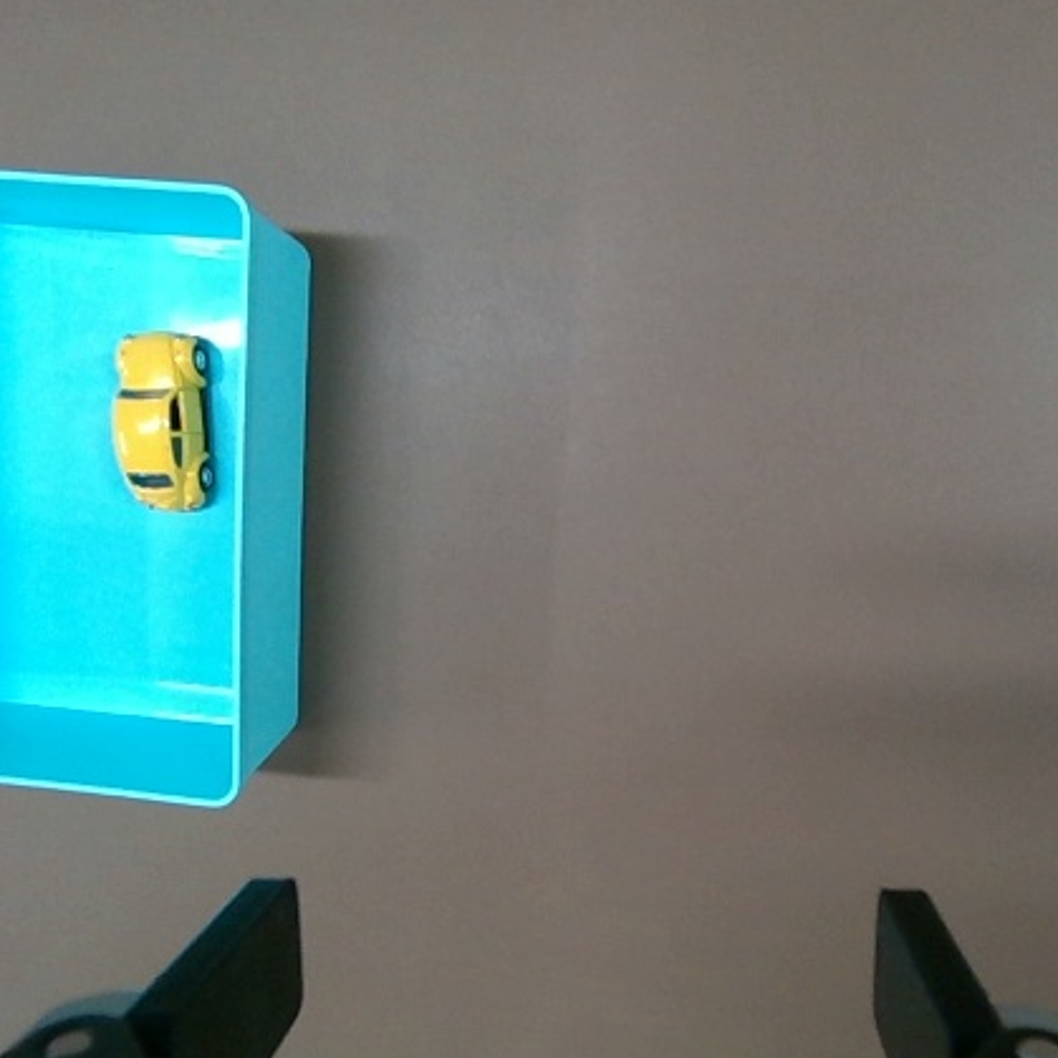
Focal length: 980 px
Prompt: In a right-to-left scan of the image, is the yellow beetle car met after or before the midpoint?
Response: after

Prompt: If the teal bin near 46,632 were knocked straight sideways toward the closer of the photo's left and right edges, which edge would it head for, right or left?
Response: left

